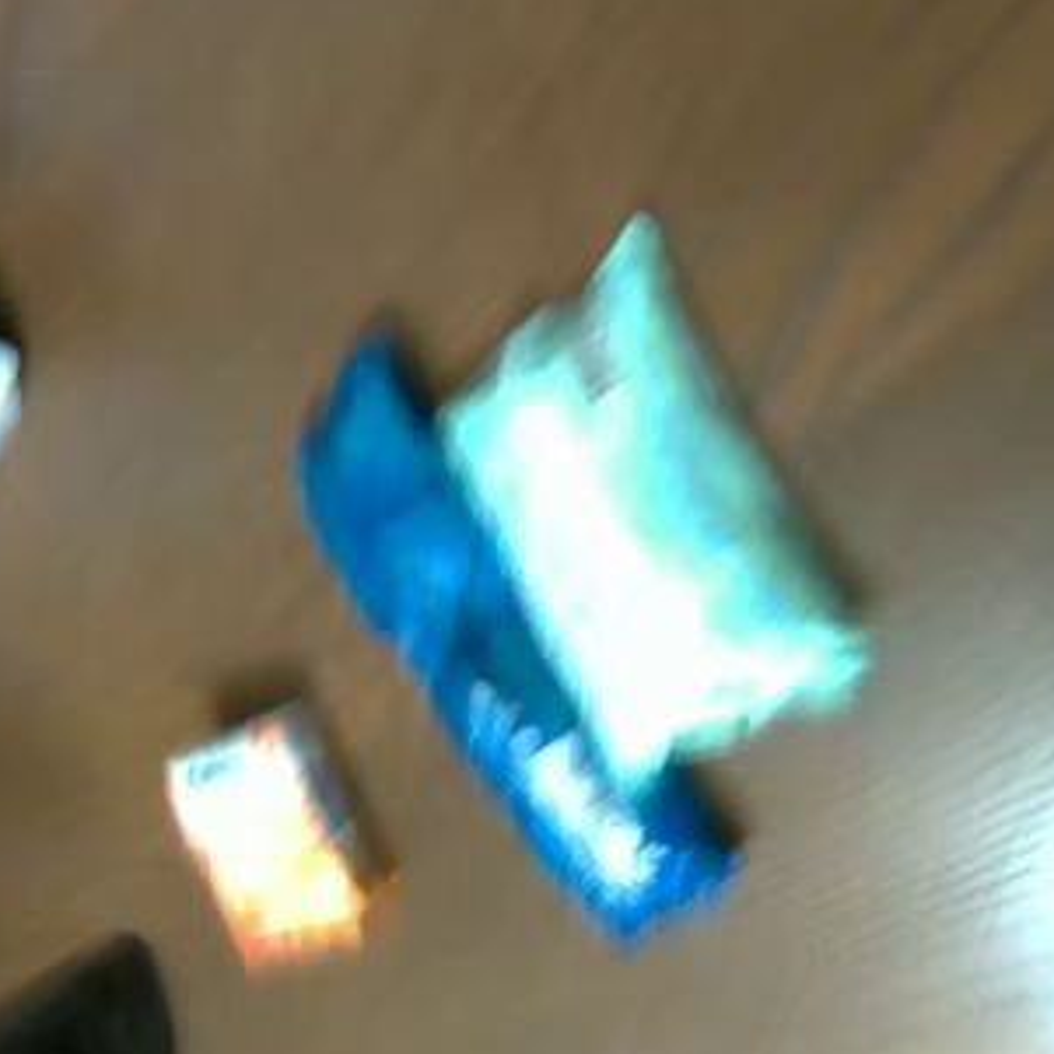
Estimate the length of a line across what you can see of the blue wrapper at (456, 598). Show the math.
True size ≈ 18.0 cm
Endpoints: (326, 409), (675, 913)
Apparent size = √((675 - 326)² + (913 - 409)²) = 613 px
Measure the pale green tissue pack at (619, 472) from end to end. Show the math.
True size ≈ 12.9 cm
Endpoints: (539, 314), (749, 729)
Apparent size = √((749 - 539)² + (729 - 314)²) = 465 px
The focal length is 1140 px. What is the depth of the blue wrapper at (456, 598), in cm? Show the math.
Distance = focal length × true size / apparent size = 1140 × 18.0 / 613 = 33.5 cm
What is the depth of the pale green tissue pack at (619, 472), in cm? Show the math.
Distance = focal length × true size / apparent size = 1140 × 12.9 / 465 = 31.6 cm
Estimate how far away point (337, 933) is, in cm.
42.5
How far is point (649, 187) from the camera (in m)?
0.300
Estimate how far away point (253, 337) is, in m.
0.365
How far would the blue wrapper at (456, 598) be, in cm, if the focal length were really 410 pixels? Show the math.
Distance = focal length × true size / apparent size = 410 × 18.0 / 613 = 12.0 cm
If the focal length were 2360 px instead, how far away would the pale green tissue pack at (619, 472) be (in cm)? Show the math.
Distance = focal length × true size / apparent size = 2360 × 12.9 / 465 = 65.5 cm
